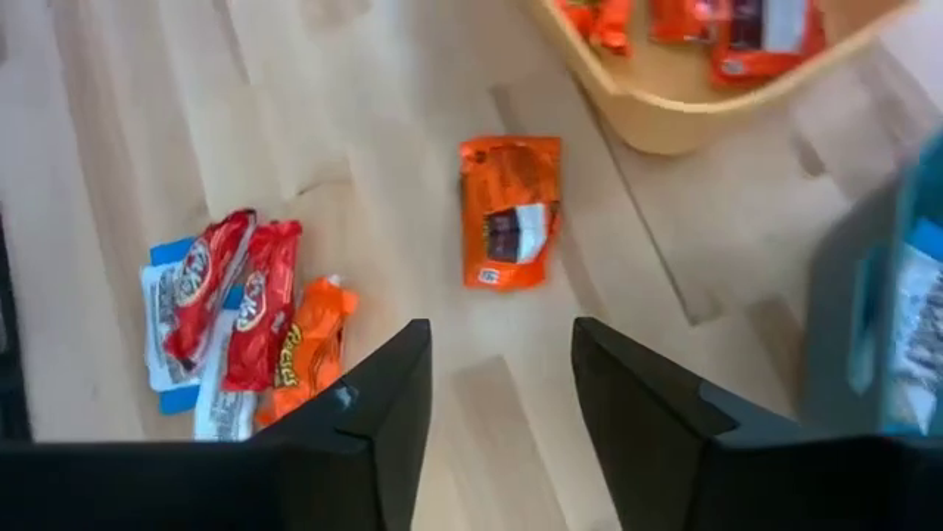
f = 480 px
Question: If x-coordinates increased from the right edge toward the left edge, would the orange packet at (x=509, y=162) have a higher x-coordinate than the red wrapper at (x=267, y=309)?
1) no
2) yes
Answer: 1

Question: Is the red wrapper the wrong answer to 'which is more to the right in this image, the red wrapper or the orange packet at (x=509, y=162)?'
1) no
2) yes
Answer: 2

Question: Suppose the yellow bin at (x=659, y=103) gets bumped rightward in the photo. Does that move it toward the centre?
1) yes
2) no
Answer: 2

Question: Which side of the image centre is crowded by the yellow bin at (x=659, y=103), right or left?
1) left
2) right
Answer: 2

